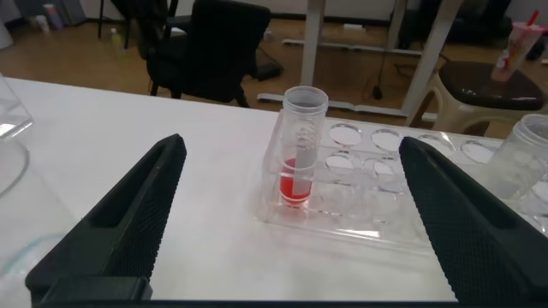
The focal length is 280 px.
[request] Would the emptied test tube at pixel 305,98 go between two walls 6 centimetres apart? Answer yes or no.
[reply] Yes.
[request] I'd like the distance from the camera to the emptied test tube at pixel 305,98.
[reply] 19.0 centimetres.
